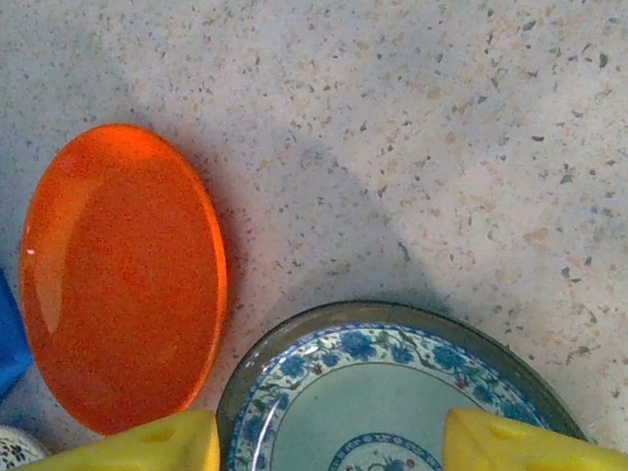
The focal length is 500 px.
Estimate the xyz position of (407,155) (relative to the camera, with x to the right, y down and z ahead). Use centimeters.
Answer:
(3.4, -2.9, 18.2)

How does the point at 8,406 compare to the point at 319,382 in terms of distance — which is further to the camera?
the point at 8,406

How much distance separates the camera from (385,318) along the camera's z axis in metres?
0.171

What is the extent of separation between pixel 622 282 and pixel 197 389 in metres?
0.162

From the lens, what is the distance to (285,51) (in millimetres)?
211

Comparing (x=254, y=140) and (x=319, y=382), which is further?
(x=254, y=140)

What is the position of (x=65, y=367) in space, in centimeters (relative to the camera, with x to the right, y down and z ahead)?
(-13.3, 7.1, 26.6)

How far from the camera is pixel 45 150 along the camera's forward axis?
300mm

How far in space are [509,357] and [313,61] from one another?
0.442ft

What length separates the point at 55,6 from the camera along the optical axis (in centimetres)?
29.6

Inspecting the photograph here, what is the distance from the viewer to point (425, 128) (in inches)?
7.04

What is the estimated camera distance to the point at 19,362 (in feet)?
0.955

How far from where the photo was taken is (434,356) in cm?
16.7

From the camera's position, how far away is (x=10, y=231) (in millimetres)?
318

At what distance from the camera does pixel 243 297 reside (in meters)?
0.220

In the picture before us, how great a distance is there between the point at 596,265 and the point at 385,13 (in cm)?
11.6

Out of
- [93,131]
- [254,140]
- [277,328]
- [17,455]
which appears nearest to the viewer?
[277,328]

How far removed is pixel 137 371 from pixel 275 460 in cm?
8.7

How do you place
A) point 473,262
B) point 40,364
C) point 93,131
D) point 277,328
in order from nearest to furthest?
point 473,262 < point 277,328 < point 93,131 < point 40,364

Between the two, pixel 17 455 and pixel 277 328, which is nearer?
pixel 277 328

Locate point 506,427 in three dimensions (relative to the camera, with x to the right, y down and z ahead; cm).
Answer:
(3.1, 3.1, 7.9)

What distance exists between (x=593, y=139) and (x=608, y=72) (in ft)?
0.066

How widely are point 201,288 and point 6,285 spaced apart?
17.5 cm
